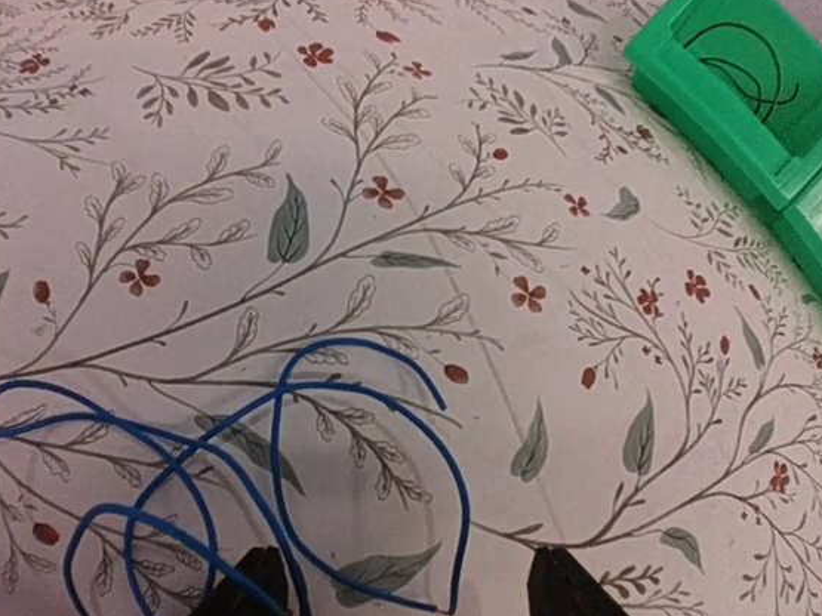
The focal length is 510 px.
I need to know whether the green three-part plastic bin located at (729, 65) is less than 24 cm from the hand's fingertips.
no

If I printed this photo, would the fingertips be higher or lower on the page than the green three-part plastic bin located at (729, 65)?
lower

